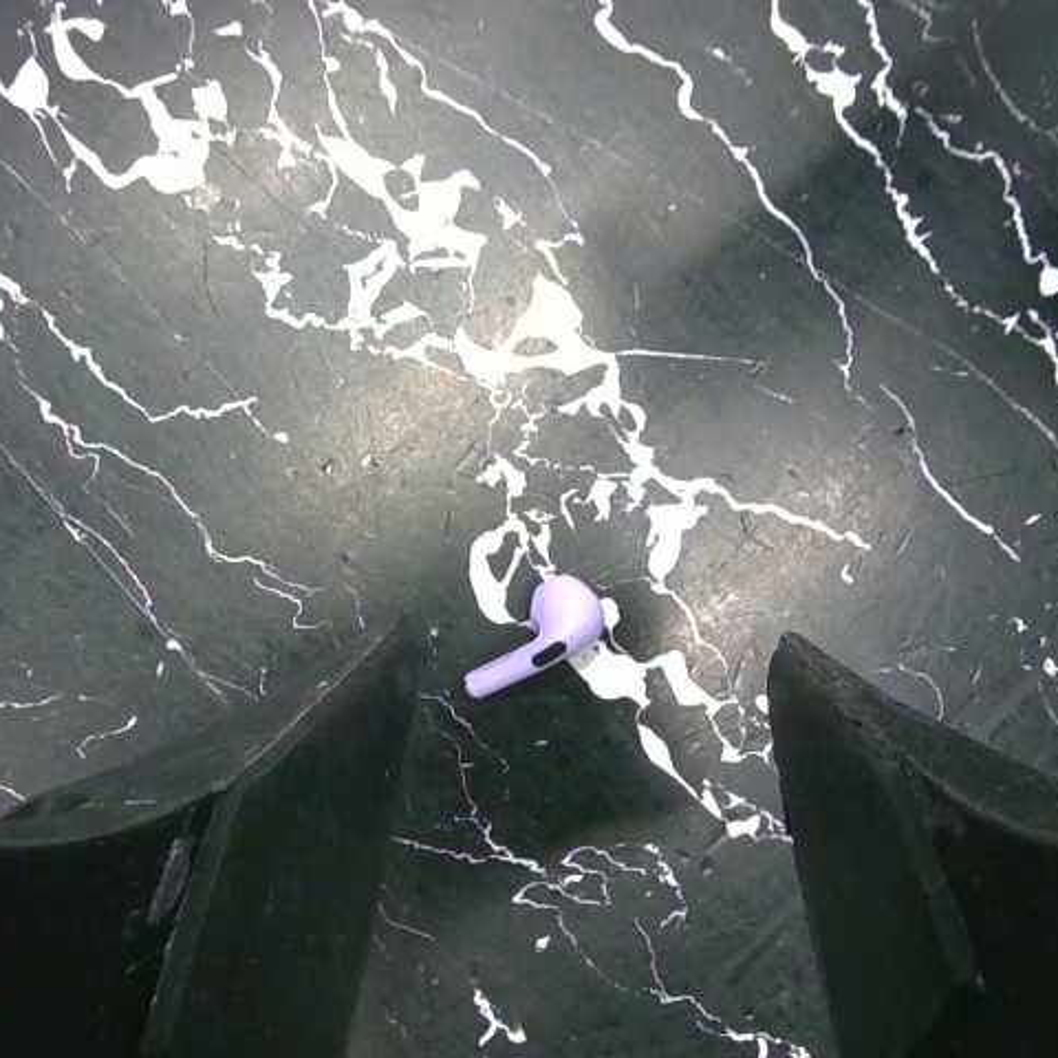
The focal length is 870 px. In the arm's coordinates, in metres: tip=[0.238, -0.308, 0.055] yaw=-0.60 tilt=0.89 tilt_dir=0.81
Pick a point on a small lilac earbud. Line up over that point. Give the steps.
Small lilac earbud: pixel (567, 616)
Spot straight below the gripper: (566, 628)
Gap right in the image ≈ 0.001 m
Gap up in the image ≈ 0.003 m
Image right, in the arm's axes = (cos(yaw), sin(yaw)) = (cos(-0.60), sin(-0.60)) = (0.825, -0.565)
Image up, in the arm's axes = (-sin(yaw), cos(yaw)) = (0.565, 0.825)
Move = gap right · image right + gap up · image up = 0.001 · (0.825, -0.565) + 0.003 · (0.565, 0.825) = (0.003, 0.002) m
Target = tip + move = (0.238, -0.308) + (0.003, 0.002) = (0.241, -0.306) m
Length of the move = √(0.003² + 0.002²) = 0.004 m
Already lined up (within 0.02 m)? 0.004 < 0.02, so yes
